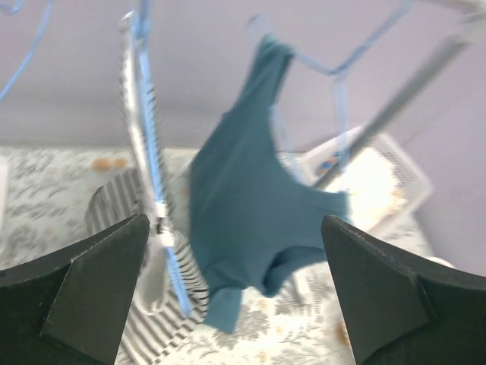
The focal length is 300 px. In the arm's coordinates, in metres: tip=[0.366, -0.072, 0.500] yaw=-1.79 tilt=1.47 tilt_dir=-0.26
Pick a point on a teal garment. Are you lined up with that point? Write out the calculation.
Teal garment: pixel (255, 218)
Where the gripper would land if it went straight down: (150, 335)
Gap right in the image ≈ 0.117 m
Gap up in the image ≈ 0.143 m
Image right, in the arm's axes = (cos(yaw), sin(yaw)) = (cos(-1.79), sin(-1.79)) = (-0.217, -0.976)
Image up, in the arm's axes = (-sin(yaw), cos(yaw)) = (0.976, -0.217)
Move = gap right * image right + gap up * image up = 0.117 * (-0.217, -0.976) + 0.143 * (0.976, -0.217) = (0.114, -0.145) m
Target = tip + move = (0.366, -0.072) + (0.114, -0.145) = (0.480, -0.217) m
Length of the move = sqrt(0.114^2 + (-0.145)^2) = 0.184 m
Lined up (within 0.02 m)? 0.184 >= 0.02, so no
